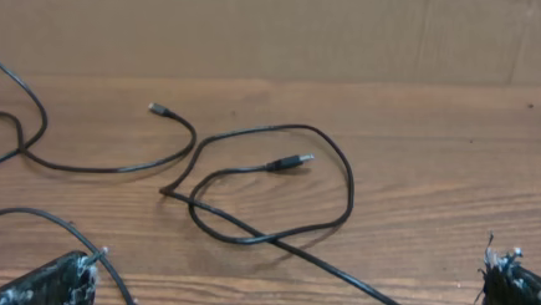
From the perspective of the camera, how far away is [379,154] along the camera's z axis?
439 millimetres

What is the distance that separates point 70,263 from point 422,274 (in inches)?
10.74

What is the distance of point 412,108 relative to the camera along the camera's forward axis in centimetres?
53.0

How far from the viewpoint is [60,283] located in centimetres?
8.5

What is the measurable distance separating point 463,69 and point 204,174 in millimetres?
423

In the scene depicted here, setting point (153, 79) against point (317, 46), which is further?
point (153, 79)

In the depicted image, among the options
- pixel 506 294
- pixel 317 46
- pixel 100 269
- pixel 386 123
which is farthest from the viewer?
pixel 317 46

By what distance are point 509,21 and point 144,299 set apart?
576 millimetres

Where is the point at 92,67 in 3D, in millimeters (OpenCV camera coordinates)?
(-276, -133, 643)

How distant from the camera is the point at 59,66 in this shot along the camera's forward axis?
0.647 meters

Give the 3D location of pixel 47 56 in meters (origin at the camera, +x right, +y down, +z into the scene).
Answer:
(-0.344, -0.149, 0.640)

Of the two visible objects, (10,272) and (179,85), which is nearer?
(10,272)

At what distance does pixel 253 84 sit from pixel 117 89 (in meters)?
0.198

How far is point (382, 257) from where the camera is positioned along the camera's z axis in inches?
12.51

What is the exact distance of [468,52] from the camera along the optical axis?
0.574 m

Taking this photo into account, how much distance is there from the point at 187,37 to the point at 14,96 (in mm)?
255

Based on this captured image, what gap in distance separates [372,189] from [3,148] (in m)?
0.407

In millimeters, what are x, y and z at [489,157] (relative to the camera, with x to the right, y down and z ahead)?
(241, 5, 428)

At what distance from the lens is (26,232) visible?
0.355 metres

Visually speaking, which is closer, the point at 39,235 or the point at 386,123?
the point at 39,235

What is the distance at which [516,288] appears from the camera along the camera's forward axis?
0.262 feet

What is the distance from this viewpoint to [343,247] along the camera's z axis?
328 millimetres

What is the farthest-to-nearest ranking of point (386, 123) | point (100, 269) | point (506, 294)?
1. point (386, 123)
2. point (100, 269)
3. point (506, 294)
